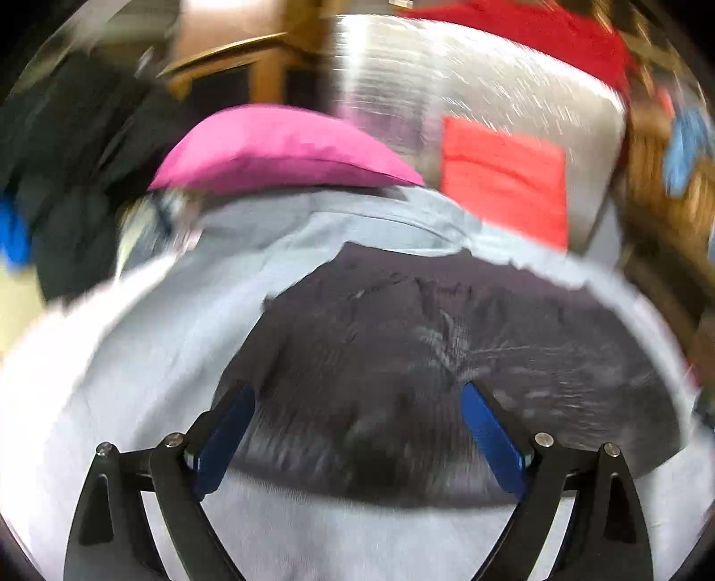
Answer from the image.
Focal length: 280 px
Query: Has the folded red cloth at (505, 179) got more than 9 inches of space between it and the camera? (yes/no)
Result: Yes
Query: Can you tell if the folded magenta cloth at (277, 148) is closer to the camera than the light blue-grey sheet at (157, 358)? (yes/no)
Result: No
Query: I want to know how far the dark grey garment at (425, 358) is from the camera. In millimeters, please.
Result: 207
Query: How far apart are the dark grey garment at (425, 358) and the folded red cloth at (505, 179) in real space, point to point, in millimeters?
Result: 622
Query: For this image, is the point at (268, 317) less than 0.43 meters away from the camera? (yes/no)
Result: Yes
